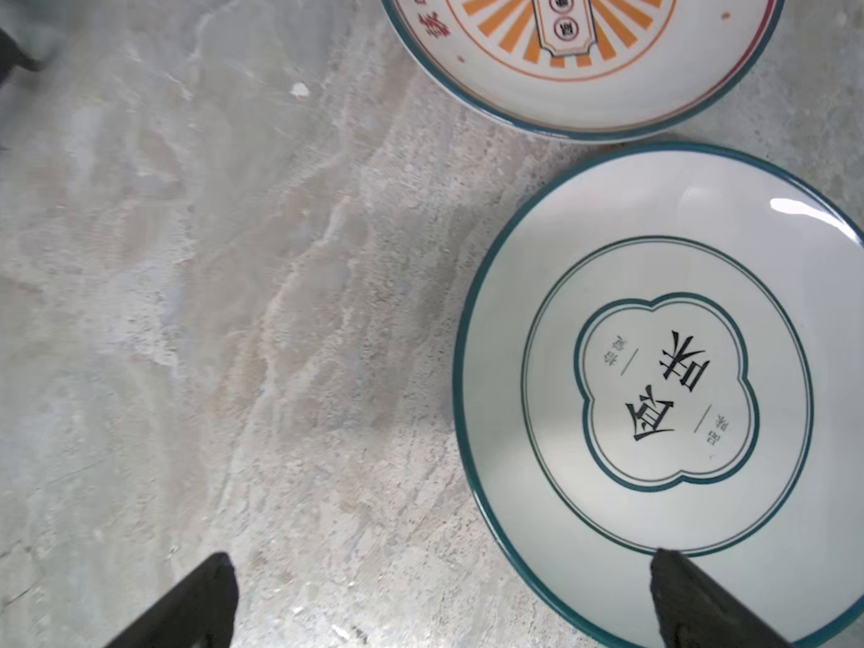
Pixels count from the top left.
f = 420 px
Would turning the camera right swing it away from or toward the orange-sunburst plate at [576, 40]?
toward
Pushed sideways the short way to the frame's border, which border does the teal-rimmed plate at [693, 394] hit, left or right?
right
